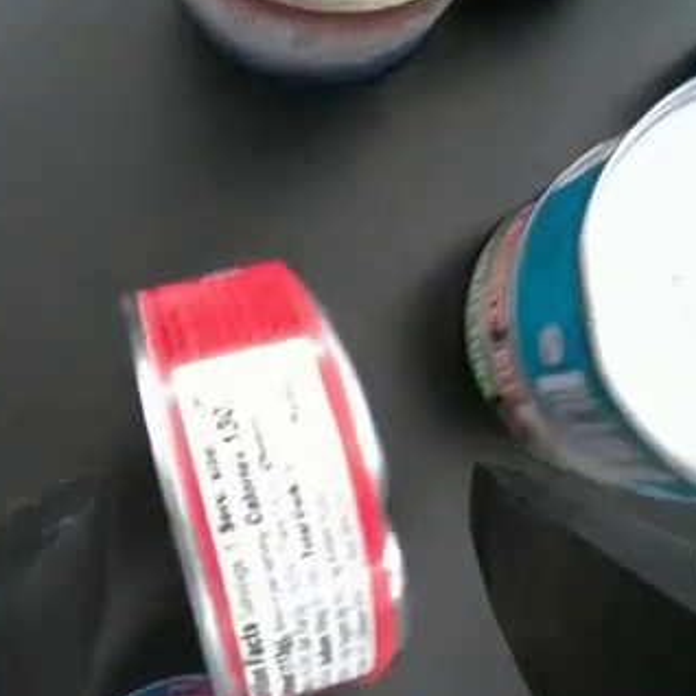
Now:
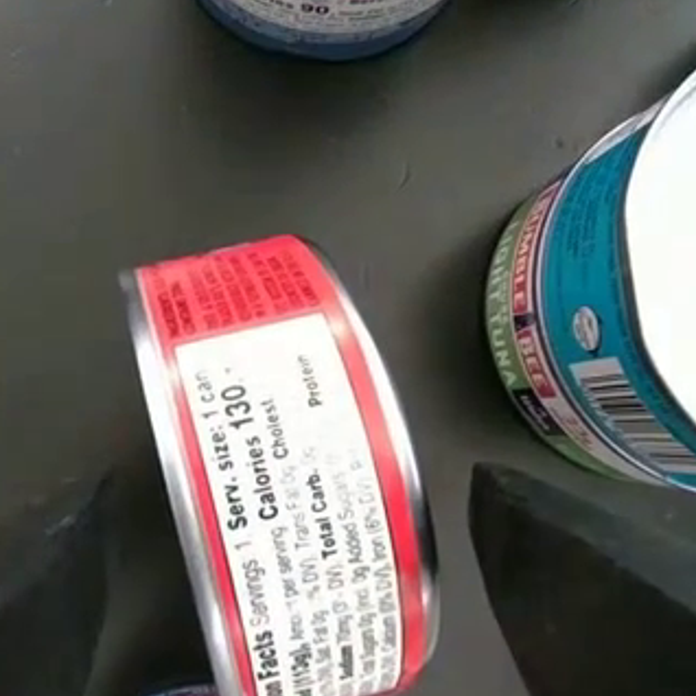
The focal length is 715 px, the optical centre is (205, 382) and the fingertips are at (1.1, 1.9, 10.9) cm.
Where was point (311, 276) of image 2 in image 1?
[295, 303]
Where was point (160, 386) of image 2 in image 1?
[157, 402]
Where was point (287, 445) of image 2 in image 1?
[271, 458]
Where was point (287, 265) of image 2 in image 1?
[273, 292]
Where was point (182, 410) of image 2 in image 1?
[177, 426]
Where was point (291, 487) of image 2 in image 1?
[274, 496]
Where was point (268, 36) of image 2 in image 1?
[260, 64]
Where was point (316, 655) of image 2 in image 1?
[297, 644]
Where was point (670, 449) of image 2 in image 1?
[621, 457]
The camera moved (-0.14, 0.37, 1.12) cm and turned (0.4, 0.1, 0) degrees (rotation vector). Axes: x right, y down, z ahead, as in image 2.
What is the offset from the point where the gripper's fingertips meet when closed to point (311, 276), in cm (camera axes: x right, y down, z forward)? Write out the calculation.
Match in image 1: (295, 303)
Lens distortion: small
Corrected for the turn = (295, 303) rotated by (-0.4, -0.1, 0) degrees = (294, 308)
Parallax in y = 308 − 276 = 32 px
Pixels from centre = 308 − 382 = -74 px
Depth = (focal length × move down − pixels from centre × move ahead) / parallax = (715 × 0.37 − (-74) × 1.12) / 32 = (264.55 − (-82.88)) / 32 = 347.43 / 32 = 10.9 cm
Right of the camera = (x − centre x) × depth / focal length = (311 − 205) × 10.9 / 715 = 1.6 cm
Down from the camera = (y − centre y) × depth / focal length = (276 − 382) × 10.9 / 715 = -1.6 cm
From the fingertips = (right, down, depth) − fingertips = (1.6, -1.6, 10.9) − (1.1, 1.9, 10.9) = (0.5, -3.5, 0.0) cm
Between the fingers? no
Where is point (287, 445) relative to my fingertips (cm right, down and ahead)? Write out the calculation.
Match in image 1: (271, 458)
Lens distortion: small
Corrected for the turn = (271, 458) rotated by (-0.4, -0.1, 0) degrees = (270, 463)
Parallax in y = 463 − 445 = 18 px
Pixels from centre = 463 − 382 = 81 px
Depth = (focal length × move down − pixels from centre × move ahead) / parallax = (715 × 0.37 − 81 × 1.12) / 18 = (264.55 − 90.72) / 18 = 173.83 / 18 = 9.7 cm
Right of the camera = (x − centre x) × depth / focal length = (287 − 205) × 9.7 / 715 = 1.1 cm
Down from the camera = (y − centre y) × depth / focal length = (445 − 382) × 9.7 / 715 = 0.9 cm
From the fingertips = (right, down, depth) − fingertips = (1.1, 0.9, 9.7) − (1.1, 1.9, 10.9) = (0.0, -1.0, -1.2) cm
Between the fingers? maybe
